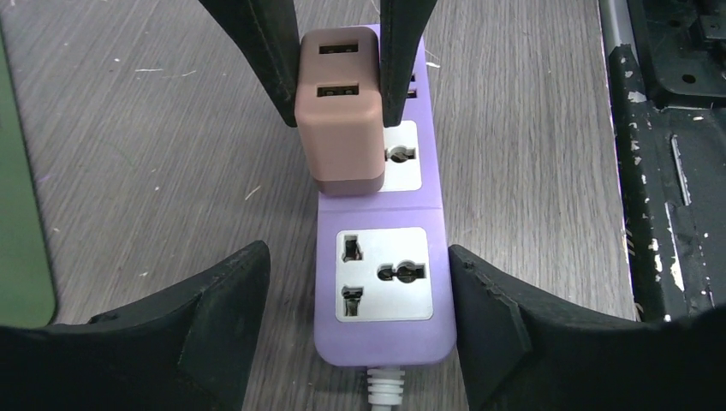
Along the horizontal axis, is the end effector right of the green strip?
yes
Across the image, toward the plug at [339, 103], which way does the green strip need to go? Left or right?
right
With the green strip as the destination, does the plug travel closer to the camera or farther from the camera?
farther
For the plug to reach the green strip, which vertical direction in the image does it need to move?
down
